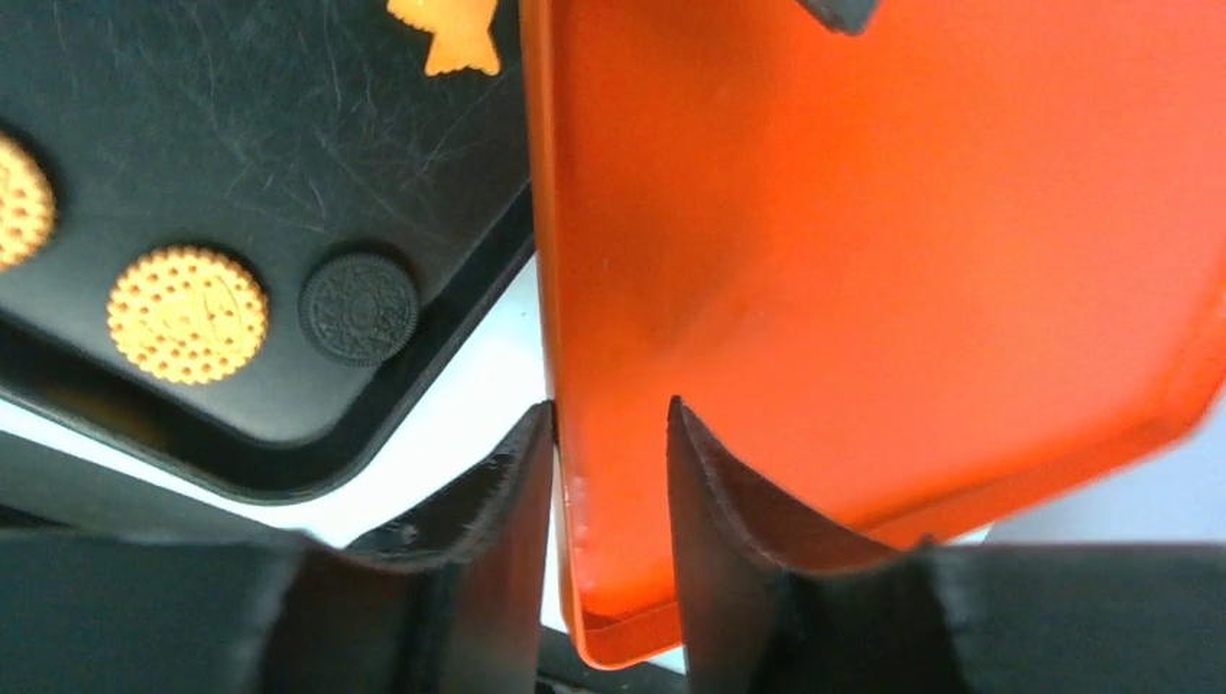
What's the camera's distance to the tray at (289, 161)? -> 9.1 inches.
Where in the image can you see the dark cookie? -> (360, 307)
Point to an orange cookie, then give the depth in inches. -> (188, 313), 8.6 inches
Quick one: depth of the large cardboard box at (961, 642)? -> Not in the image.
